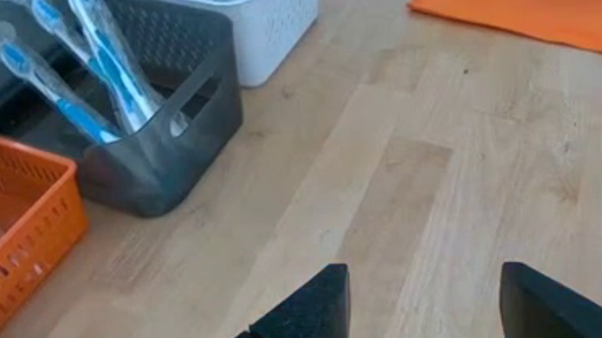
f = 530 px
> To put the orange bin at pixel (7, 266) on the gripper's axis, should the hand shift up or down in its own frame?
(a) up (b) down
(b) down
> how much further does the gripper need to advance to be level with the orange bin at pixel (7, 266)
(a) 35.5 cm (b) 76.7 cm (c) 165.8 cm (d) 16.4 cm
(d) 16.4 cm
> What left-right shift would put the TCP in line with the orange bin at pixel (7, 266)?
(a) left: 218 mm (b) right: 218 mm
(a) left: 218 mm
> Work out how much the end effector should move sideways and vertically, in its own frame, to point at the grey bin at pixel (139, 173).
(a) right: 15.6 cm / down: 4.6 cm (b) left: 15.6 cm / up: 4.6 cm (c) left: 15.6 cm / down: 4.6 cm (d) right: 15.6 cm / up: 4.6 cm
(c) left: 15.6 cm / down: 4.6 cm
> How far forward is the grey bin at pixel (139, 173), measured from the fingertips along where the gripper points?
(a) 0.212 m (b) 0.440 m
(a) 0.212 m
